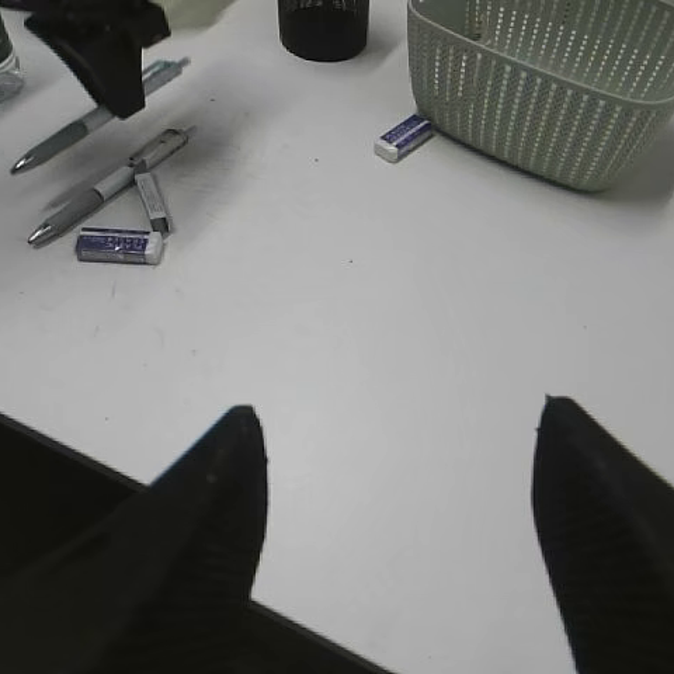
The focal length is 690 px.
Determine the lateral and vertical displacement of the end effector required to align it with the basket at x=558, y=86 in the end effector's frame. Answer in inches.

4.2 right; 0.8 up

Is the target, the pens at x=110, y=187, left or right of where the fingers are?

left

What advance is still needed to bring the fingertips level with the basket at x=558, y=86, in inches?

14.4

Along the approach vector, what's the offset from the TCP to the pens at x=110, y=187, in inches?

14.2

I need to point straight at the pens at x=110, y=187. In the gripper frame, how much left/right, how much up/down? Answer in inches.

7.5 left; 1.7 down

